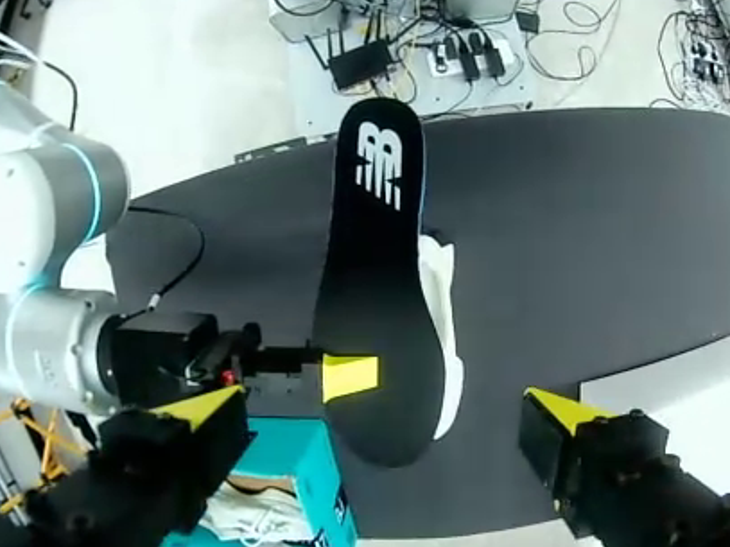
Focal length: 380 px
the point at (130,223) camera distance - 0.596 m
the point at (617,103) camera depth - 1.054 m
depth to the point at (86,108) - 1.473 m
